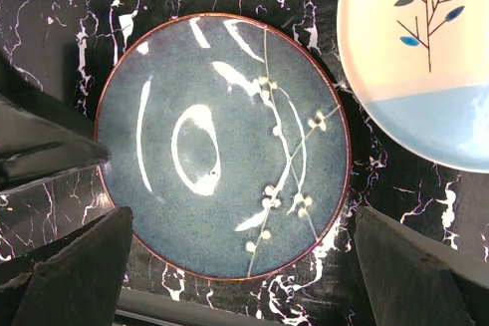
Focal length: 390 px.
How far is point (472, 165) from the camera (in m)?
0.27
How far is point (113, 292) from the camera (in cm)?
12.8
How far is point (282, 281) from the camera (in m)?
0.34
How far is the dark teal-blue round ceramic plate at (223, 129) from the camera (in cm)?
31.0
